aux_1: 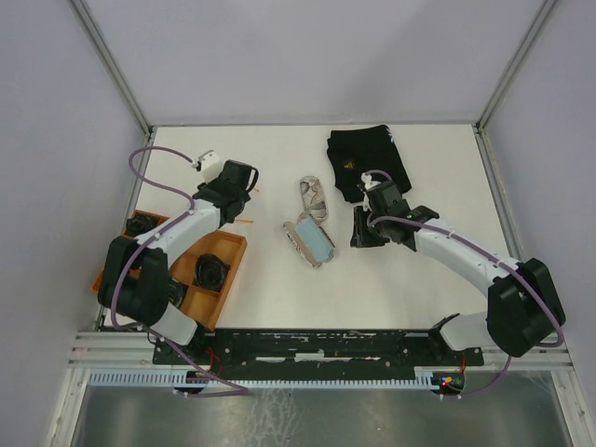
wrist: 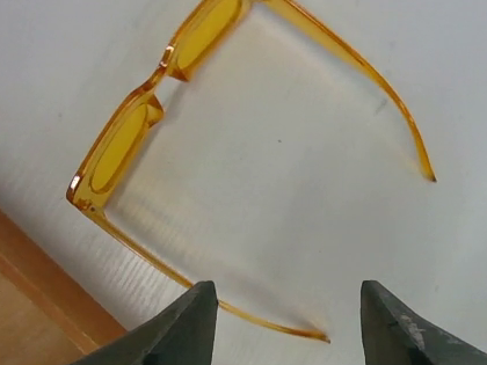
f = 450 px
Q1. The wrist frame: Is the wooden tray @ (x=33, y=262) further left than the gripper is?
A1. Yes

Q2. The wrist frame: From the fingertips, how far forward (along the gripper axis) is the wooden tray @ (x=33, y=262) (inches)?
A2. Roughly 1.8 in

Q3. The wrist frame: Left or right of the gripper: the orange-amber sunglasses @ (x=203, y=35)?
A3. Left

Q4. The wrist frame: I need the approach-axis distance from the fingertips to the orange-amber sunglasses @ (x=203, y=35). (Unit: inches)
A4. Roughly 5.8 in

